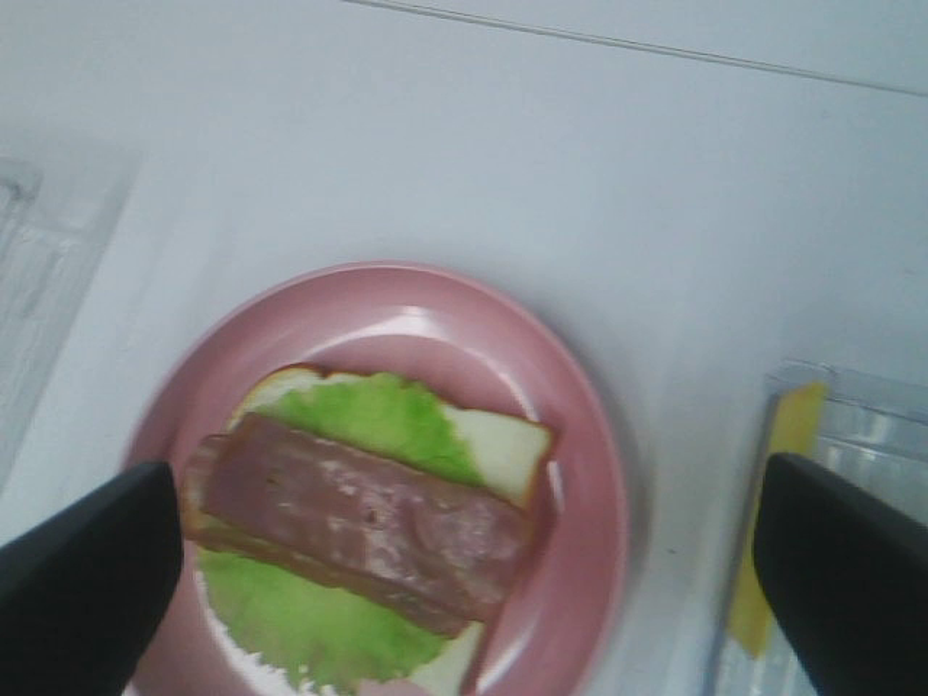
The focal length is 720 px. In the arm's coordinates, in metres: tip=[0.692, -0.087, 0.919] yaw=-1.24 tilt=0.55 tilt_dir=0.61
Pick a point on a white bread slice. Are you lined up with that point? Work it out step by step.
White bread slice: pixel (511, 445)
Going straight down, the gripper lands at: (523, 471)
Offset right in the picture ≈ -0.005 m
Offset up in the picture ≈ 0.010 m
Picture right, in the arm's axes = (cos(yaw), sin(yaw)) = (cos(-1.24), sin(-1.24)) = (0.325, -0.946)
Picture up, in the arm's axes = (-sin(yaw), cos(yaw)) = (0.946, 0.325)
Move = offset right × picture right + offset up × picture up = -0.005 × (0.325, -0.946) + 0.010 × (0.946, 0.325) = (0.008, 0.008) m
New position = tip + move = (0.692, -0.087) + (0.008, 0.008) = (0.700, -0.079) m
Length of the move = √(0.008² + 0.008²) = 0.011 m
Lined up (within 0.02 m)? 0.011 < 0.02, so yes
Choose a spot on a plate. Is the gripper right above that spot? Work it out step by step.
Plate: pixel (421, 322)
Going straight down, the gripper lands at: (523, 471)
Offset right in the picture ≈ -0.046 m
Offset up in the picture ≈ 0.063 m
Picture right, in the arm's axes = (cos(yaw), sin(yaw)) = (cos(-1.24), sin(-1.24)) = (0.325, -0.946)
Picture up, in the arm's axes = (-sin(yaw), cos(yaw)) = (0.946, 0.325)
Move = offset right × picture right + offset up × picture up = -0.046 × (0.325, -0.946) + 0.063 × (0.946, 0.325) = (0.045, 0.064) m
New position = tip + move = (0.692, -0.087) + (0.045, 0.064) = (0.737, -0.023) m
Length of the move = √(0.045² + 0.064²) = 0.078 m
Lined up (within 0.02 m)? 0.078 ≥ 0.02, so no
